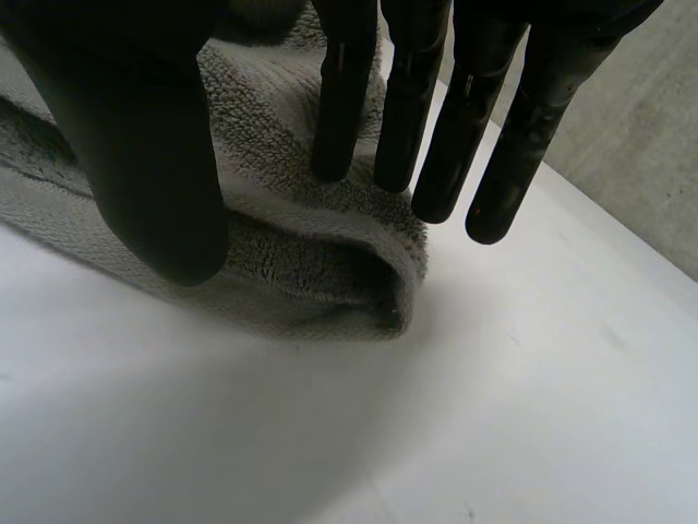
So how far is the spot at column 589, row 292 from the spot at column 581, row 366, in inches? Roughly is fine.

roughly 4 in

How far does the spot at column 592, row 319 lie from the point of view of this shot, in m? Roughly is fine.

Roughly 0.24 m from the viewpoint.

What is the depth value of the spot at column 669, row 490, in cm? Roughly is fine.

16 cm from the camera.

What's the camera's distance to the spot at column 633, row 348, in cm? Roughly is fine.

It's 24 cm away.

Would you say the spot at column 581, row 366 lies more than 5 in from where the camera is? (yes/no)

Yes

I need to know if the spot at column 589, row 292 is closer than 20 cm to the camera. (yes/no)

No

